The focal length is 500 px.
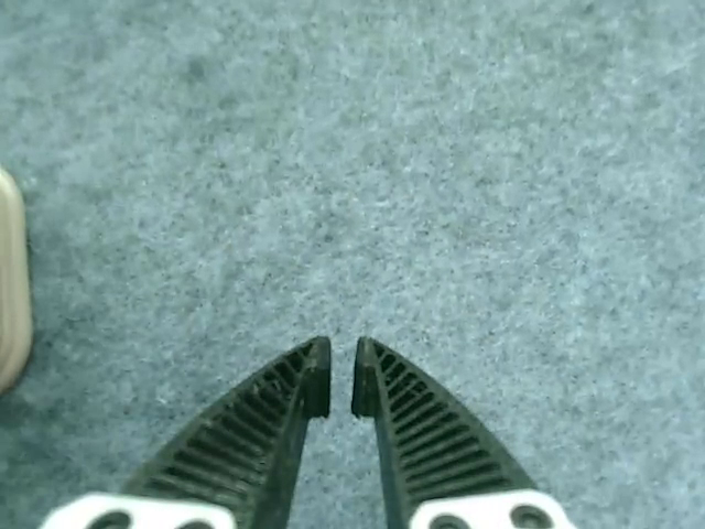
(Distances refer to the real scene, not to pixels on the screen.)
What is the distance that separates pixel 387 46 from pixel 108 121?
14.2 centimetres

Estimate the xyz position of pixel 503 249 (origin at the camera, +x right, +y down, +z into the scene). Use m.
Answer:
(0.076, -0.004, 0.243)

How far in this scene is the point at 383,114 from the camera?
0.819 feet

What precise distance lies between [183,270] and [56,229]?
0.063m

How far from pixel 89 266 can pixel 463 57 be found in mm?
209

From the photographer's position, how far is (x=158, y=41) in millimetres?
249

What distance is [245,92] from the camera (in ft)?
0.812

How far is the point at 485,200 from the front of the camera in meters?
0.246

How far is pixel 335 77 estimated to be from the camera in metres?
0.251

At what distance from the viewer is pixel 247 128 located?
0.806 ft

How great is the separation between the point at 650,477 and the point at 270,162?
23.1 cm

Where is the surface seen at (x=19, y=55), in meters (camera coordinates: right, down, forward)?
(-0.162, -0.100, 0.247)

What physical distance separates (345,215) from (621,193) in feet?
0.450

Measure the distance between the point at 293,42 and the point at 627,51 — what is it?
170mm

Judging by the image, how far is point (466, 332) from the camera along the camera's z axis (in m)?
0.238

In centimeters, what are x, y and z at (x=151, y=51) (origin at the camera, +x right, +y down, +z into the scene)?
(-9.7, -10.2, 24.8)

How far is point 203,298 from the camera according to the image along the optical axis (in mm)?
237

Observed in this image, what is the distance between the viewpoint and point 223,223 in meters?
0.239
